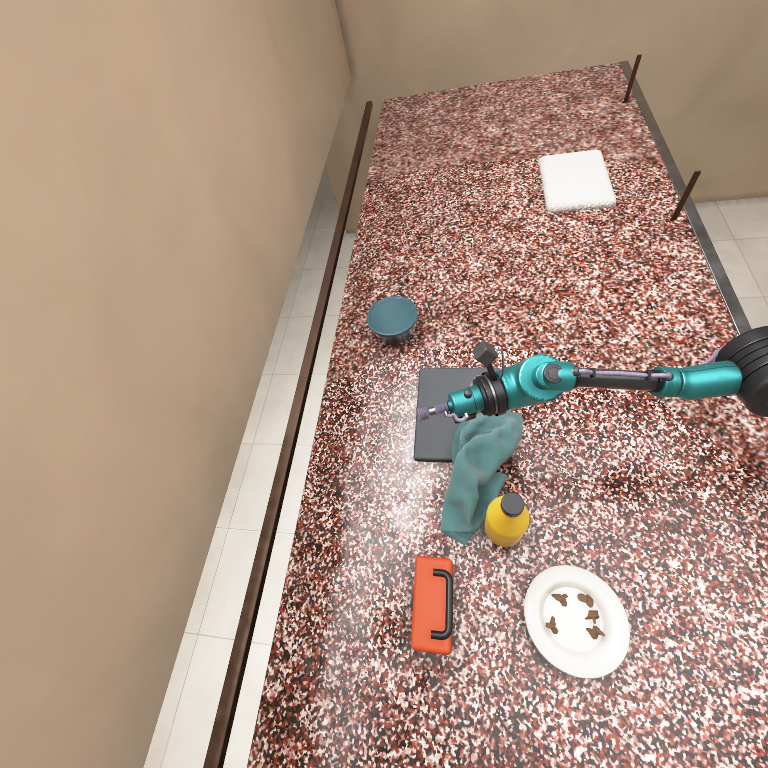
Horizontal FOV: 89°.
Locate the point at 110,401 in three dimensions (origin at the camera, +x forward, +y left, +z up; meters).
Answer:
(0.591, 0.414, -0.026)

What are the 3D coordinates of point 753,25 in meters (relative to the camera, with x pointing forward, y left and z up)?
(1.552, -1.468, 1.425)

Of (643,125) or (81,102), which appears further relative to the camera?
(643,125)

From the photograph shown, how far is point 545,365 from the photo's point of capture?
0.534m

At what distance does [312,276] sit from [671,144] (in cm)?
202.8

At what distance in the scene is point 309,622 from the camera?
687 millimetres

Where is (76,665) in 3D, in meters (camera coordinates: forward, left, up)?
(0.538, 0.424, -0.388)

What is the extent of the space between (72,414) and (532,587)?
73.5 centimetres

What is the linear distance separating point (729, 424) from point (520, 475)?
0.395 metres

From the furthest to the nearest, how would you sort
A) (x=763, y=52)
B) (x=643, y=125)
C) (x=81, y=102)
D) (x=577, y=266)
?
(x=763, y=52), (x=643, y=125), (x=577, y=266), (x=81, y=102)

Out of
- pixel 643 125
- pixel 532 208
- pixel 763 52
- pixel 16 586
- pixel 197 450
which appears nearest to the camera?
pixel 16 586

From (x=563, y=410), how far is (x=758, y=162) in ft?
7.445

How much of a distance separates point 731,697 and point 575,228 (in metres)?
0.995

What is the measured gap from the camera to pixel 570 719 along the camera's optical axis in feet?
1.847

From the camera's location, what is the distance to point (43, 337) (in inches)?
19.60

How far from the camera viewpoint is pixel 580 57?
1.693 m

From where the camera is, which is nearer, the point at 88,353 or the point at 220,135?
the point at 88,353

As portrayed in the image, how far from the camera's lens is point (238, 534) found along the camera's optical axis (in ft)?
5.605

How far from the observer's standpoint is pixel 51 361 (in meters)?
0.507

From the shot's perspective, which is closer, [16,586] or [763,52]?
[16,586]

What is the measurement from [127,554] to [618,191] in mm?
1418

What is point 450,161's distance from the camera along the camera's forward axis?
1.312 meters

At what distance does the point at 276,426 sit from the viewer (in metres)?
1.955
